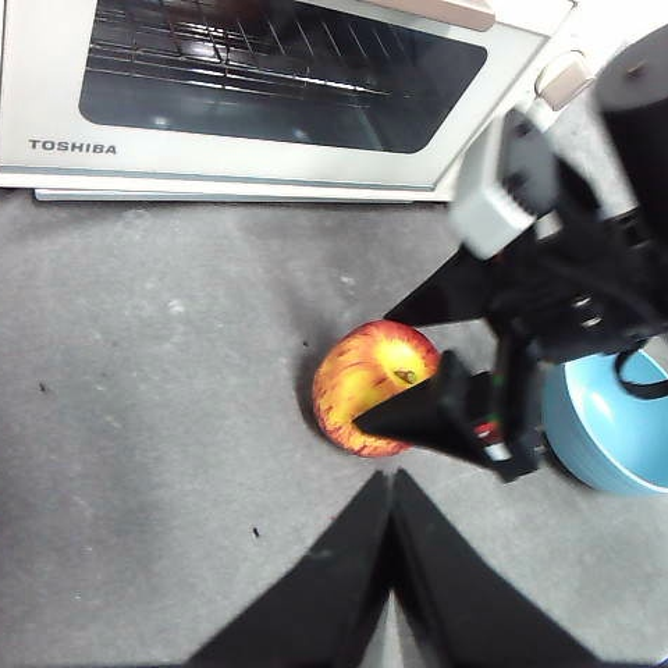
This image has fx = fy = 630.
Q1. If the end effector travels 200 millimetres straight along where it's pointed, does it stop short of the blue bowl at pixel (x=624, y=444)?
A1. yep

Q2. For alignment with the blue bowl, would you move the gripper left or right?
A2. right

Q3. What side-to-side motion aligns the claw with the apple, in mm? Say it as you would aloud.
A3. five millimetres left

